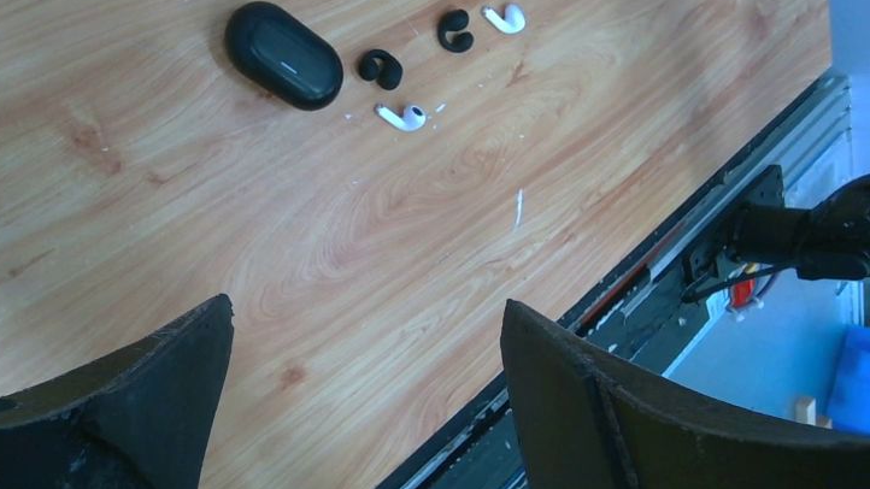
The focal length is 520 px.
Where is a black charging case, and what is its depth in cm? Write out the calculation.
Location: (280, 54)
Edges: (229, 19), (337, 91)
Span in the image = sqrt((337 - 229)^2 + (91 - 19)^2) = 130 px
Actual span: about 6.5 cm
Depth = focal length * actual span / span in the image = 520 * 6.5 / 130 = 26.0 cm
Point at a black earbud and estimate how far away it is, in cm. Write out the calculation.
Location: (387, 72)
Edges: (360, 58), (401, 78)
Span in the image = sqrt((401 - 360)^2 + (78 - 58)^2) = 46 px
Actual span: about 2.7 cm
Depth = focal length * actual span / span in the image = 520 * 2.7 / 46 = 30.5 cm
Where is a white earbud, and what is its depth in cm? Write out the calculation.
Location: (411, 122)
Edges: (382, 118), (425, 118)
Span in the image = 425 - 382 = 43 px
Actual span: about 2.7 cm
Depth = focal length * actual span / span in the image = 520 * 2.7 / 43 = 32.7 cm
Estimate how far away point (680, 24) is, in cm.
47.1
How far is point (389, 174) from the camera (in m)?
0.34
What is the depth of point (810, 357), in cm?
75.0
